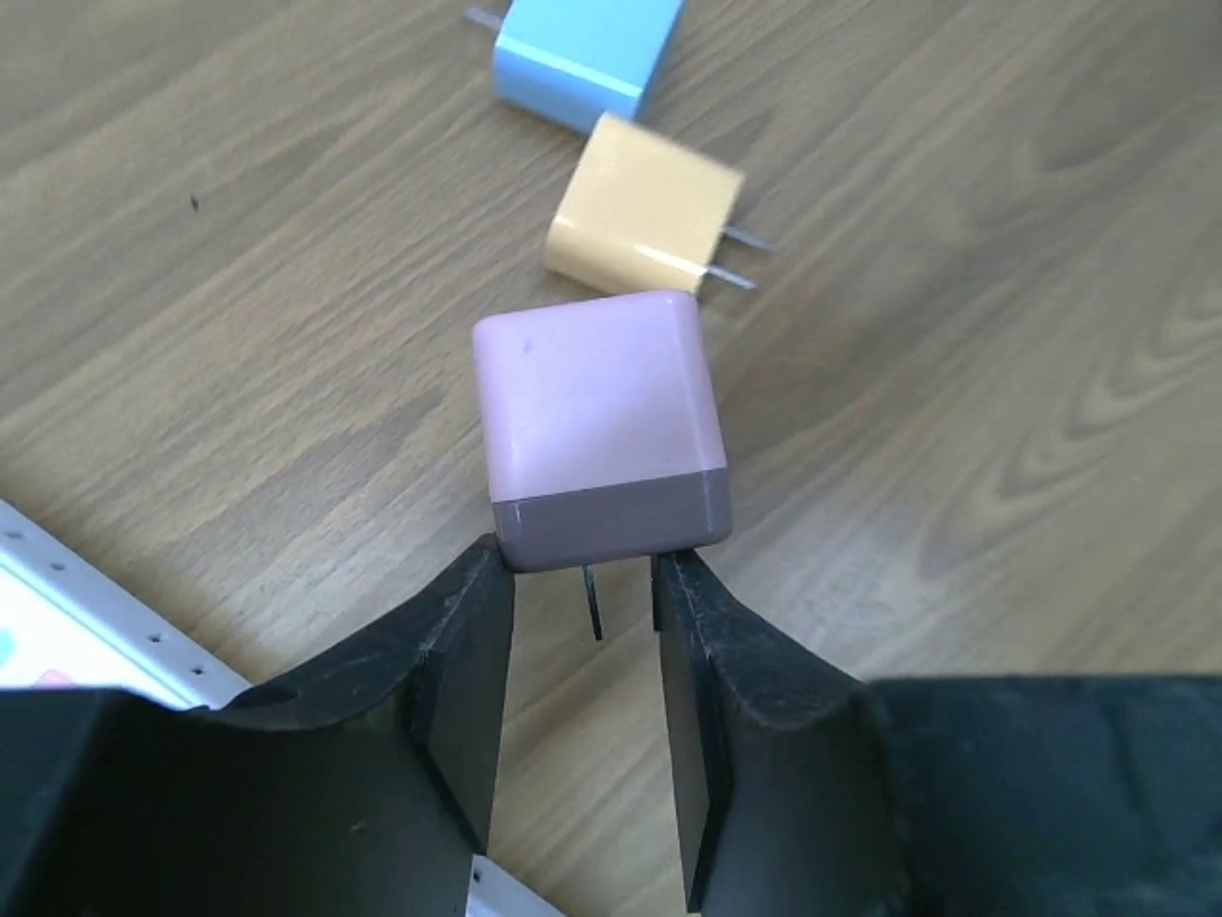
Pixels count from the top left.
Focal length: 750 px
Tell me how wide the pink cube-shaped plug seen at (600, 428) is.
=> 38 mm
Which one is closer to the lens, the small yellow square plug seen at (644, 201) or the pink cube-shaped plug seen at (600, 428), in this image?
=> the pink cube-shaped plug
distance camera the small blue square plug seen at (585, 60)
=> 198 mm
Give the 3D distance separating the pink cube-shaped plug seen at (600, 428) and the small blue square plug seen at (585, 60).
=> 128 mm
